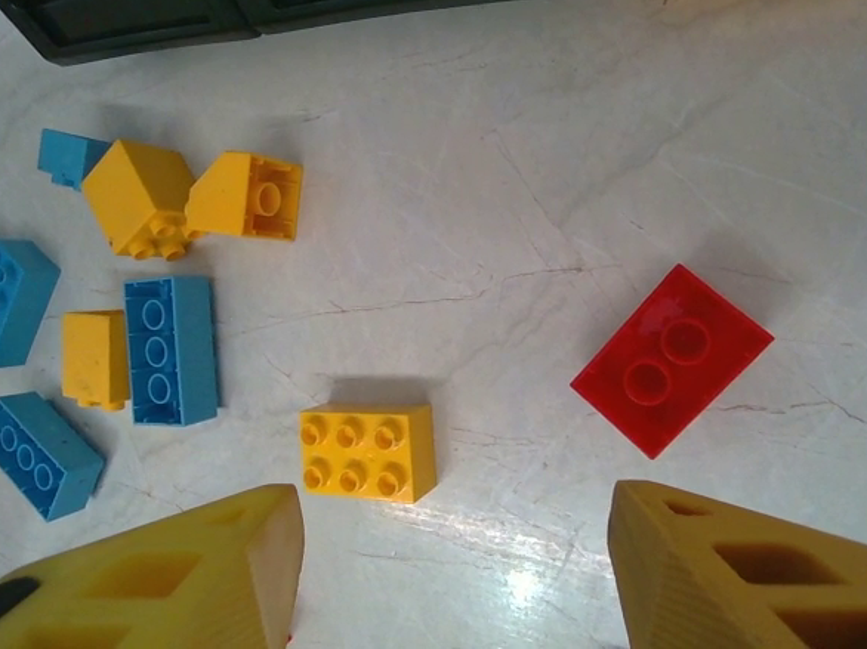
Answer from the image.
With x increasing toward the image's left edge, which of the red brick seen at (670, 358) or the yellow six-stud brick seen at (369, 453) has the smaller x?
The red brick.
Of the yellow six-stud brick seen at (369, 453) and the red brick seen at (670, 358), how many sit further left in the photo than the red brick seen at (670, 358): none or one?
One.
